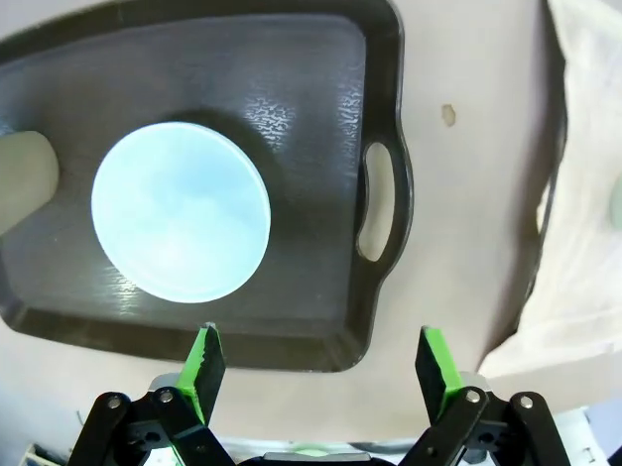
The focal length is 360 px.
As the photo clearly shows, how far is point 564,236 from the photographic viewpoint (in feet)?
0.830

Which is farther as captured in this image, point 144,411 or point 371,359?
point 371,359

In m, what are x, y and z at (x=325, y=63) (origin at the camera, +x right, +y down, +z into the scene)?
(0.009, -0.110, 0.217)

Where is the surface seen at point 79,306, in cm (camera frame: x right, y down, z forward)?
(-22.7, 7.1, 29.8)

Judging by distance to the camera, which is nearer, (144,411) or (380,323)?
(144,411)

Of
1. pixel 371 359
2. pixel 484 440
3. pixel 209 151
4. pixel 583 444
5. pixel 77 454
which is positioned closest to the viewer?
pixel 77 454

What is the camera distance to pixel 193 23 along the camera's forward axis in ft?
0.673

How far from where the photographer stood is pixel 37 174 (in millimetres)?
217

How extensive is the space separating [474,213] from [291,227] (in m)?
0.141

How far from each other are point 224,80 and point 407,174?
133 millimetres

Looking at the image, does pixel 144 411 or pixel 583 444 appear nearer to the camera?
pixel 144 411

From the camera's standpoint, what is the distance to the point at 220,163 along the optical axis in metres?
0.190

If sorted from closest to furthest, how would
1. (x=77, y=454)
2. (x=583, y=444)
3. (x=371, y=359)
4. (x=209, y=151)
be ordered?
(x=77, y=454) → (x=209, y=151) → (x=371, y=359) → (x=583, y=444)

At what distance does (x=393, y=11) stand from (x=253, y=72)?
0.098 metres

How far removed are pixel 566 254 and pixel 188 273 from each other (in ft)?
0.997

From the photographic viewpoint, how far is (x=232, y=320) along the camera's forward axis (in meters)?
0.297

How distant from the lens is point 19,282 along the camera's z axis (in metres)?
0.290

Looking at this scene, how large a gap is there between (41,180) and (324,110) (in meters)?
0.224

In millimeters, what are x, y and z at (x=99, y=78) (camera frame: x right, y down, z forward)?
(-156, -114, 217)

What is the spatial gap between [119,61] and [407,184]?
0.217 metres

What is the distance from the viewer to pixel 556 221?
0.246 m

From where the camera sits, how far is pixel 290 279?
0.280 metres

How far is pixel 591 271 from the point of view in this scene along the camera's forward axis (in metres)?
0.267
